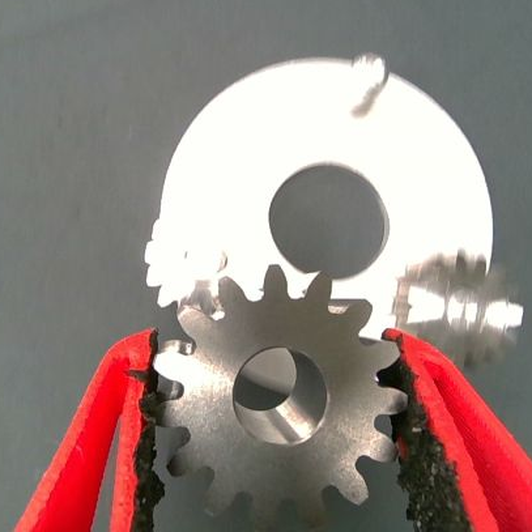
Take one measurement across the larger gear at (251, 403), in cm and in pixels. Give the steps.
Real size ≈ 3.5 cm
Endpoints: (161, 419), (377, 381)
Apparent size = √((377 - 161)² + (419 - 381)²) = 219 px
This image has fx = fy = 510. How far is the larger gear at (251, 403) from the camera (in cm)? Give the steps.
Distance = focal length · real size / apparent size = 510 · 3.5 / 219 = 8.2 cm
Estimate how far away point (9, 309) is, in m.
0.208
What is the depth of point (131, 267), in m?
0.212
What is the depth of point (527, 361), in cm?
21.9
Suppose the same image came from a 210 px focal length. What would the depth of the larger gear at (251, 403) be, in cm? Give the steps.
Distance = focal length · real size / apparent size = 210 · 3.5 / 219 = 3.4 cm
